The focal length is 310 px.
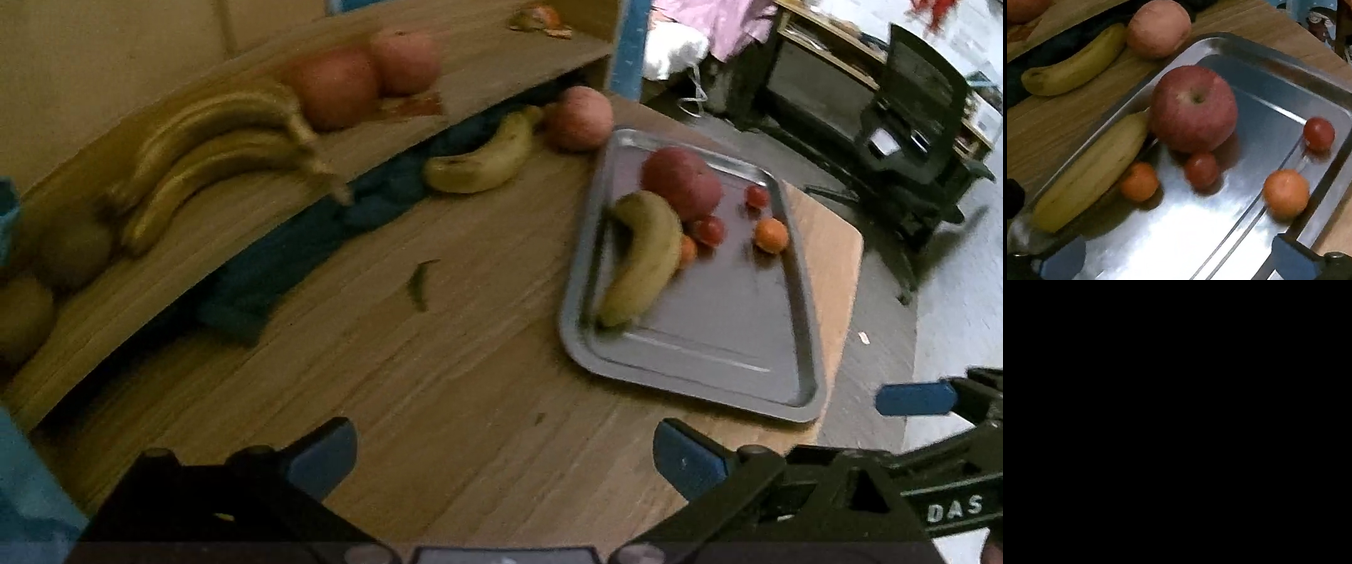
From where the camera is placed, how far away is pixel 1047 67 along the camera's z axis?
1.085 ft

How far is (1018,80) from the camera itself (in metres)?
0.334

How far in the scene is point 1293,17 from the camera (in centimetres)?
53.9

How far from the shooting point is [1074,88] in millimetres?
329

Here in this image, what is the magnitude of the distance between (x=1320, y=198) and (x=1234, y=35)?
0.190 m

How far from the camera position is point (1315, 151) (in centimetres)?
23.1

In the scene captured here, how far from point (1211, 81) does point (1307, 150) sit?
0.091m

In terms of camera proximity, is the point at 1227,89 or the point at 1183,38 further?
the point at 1183,38

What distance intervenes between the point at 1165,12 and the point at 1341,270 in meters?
0.272

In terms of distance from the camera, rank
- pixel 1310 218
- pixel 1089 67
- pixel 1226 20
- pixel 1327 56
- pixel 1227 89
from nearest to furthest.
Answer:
pixel 1310 218
pixel 1227 89
pixel 1327 56
pixel 1089 67
pixel 1226 20

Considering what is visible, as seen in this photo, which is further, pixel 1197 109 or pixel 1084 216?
pixel 1084 216

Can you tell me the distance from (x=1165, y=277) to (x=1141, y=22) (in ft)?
0.746

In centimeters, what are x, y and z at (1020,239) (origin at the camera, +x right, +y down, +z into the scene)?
(-13.7, 8.4, 23.7)

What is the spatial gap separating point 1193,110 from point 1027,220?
0.169 meters

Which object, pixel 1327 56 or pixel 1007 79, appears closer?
pixel 1327 56

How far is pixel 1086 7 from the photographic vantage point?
316 mm

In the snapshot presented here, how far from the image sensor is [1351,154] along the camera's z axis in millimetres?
208

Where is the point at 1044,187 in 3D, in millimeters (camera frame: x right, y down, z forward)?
(-116, 40, 253)

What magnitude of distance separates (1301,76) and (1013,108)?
1.058ft

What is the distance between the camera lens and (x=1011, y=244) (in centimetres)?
23.0

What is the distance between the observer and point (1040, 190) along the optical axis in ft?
0.825

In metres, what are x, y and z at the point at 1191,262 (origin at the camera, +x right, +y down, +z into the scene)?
(0.008, 0.083, 0.205)

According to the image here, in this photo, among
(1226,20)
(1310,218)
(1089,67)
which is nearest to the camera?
(1310,218)
